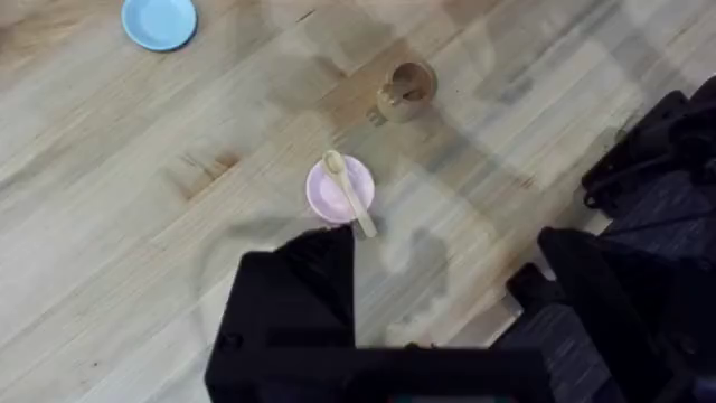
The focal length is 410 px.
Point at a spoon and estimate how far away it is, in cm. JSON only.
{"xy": [333, 162], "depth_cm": 46.6}
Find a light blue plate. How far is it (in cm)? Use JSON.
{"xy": [158, 20], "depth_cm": 46.7}
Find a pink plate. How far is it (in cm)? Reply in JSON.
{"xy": [324, 194], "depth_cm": 47.2}
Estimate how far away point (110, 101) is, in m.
0.454
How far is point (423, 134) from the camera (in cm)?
50.3
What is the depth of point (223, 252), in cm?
45.4
